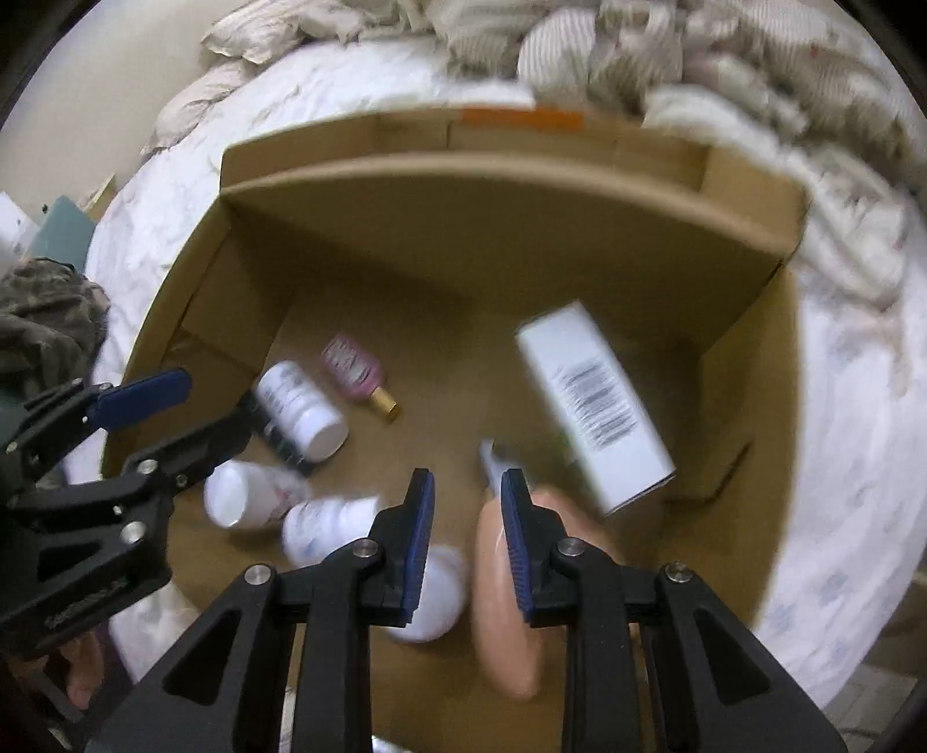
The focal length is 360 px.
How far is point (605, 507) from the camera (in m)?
0.116
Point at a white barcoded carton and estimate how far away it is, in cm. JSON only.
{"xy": [590, 395], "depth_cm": 12.8}
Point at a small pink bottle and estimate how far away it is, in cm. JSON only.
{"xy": [358, 375], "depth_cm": 19.6}
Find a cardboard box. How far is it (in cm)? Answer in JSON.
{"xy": [423, 233], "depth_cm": 15.5}
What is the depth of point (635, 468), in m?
0.117
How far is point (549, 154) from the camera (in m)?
0.236
